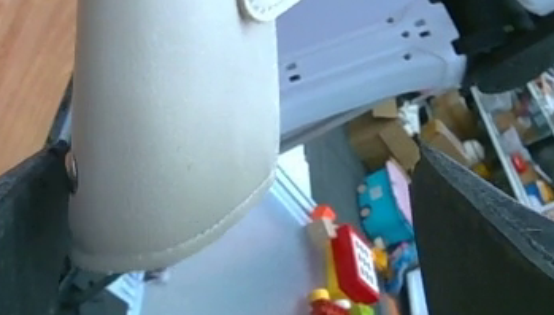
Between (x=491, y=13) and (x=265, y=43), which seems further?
(x=491, y=13)

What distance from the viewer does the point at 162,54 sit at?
0.11m

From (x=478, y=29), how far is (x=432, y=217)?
0.41m

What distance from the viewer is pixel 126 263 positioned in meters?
0.11

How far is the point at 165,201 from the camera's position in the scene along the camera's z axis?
112 mm

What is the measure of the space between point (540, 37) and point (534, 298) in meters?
0.44

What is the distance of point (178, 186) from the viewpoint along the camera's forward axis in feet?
0.37

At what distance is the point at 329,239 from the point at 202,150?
2.988 feet

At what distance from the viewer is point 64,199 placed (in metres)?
0.14

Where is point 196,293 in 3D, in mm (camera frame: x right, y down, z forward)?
(-80, 130, 684)

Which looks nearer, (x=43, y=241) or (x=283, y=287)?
(x=43, y=241)

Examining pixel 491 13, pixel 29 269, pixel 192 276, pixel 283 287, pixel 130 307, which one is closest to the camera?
pixel 29 269

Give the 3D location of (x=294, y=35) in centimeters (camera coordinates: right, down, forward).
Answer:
(2.1, -15.4, 85.7)

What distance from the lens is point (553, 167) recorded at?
4.65 m

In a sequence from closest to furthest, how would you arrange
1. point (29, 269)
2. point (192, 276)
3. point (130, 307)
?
1. point (29, 269)
2. point (130, 307)
3. point (192, 276)

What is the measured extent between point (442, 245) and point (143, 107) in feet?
0.19

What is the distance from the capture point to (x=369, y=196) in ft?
13.62

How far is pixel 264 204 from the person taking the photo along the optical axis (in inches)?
36.31

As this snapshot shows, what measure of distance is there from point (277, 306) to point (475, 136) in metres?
4.44

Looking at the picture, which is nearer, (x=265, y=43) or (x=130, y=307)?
(x=265, y=43)

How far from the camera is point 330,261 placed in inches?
39.49

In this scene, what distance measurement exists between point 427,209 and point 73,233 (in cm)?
6.5

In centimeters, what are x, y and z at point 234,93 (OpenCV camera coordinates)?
(-0.8, -1.1, 11.8)
